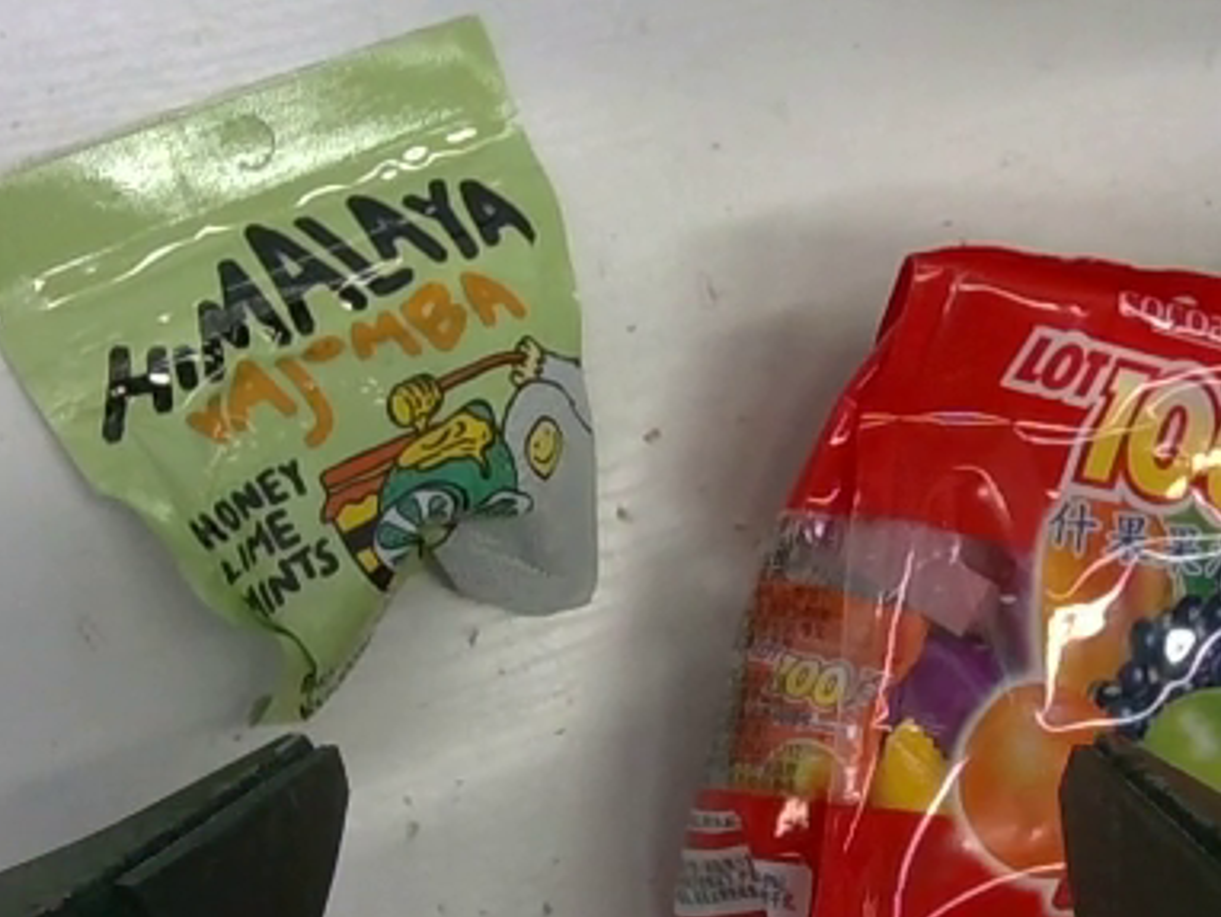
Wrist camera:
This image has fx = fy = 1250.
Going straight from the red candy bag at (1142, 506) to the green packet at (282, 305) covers 15 cm.
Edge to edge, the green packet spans 8 cm.
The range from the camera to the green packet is 19 cm.
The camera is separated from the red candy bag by 23 cm.
